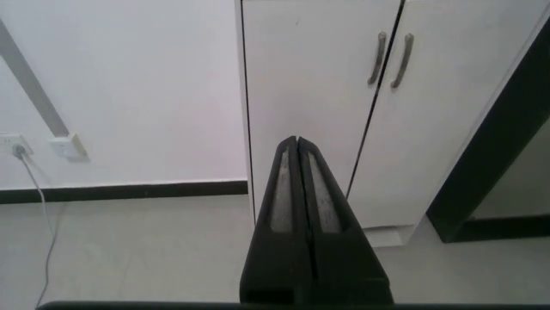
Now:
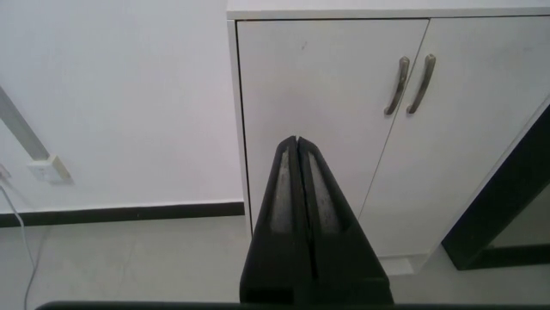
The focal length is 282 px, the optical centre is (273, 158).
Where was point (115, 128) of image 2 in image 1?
[130, 107]
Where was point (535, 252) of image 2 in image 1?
[514, 226]
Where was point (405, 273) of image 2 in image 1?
[394, 245]
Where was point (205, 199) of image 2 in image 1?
[210, 177]
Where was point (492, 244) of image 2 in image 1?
[473, 215]
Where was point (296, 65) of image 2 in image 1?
[291, 39]
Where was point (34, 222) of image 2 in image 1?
[53, 198]
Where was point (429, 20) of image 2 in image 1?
[404, 0]
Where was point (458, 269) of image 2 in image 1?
[443, 241]
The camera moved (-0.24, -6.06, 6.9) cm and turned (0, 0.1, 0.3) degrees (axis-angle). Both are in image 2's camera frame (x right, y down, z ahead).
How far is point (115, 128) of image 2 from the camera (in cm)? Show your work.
Same point in image 1: (130, 107)
Lens distortion: small
Without the rotation = (130, 107) rotated by (0, -0.1, -0.3) degrees = (129, 108)
Shift in y = 108 − 128 = -20 px
Pixels from centre = 108 − 158 = -50 px
Depth = (focal length × move down − pixels from centre × move ahead) ÷ shift = (282 × (-6.06) − (-50) × 6.9) ÷ (-20) = (-1708.92 − (-345)) ÷ (-20) = -1363.92 ÷ (-20) = 68.2 cm
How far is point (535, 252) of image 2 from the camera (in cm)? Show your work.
Same point in image 1: (514, 226)
Lens distortion: small
Without the rotation = (514, 226) rotated by (0, -0.1, -0.3) degrees = (514, 225)
Shift in y = 225 − 252 = -27 px
Pixels from centre = 225 − 158 = 67 px
Depth = (focal length × move down − pixels from centre × move ahead) ÷ shift = (282 × (-6.06) − 67 × 6.9) ÷ (-27) = (-1708.92 − 462.3) ÷ (-27) = -2171.22 ÷ (-27) = 80.4 cm
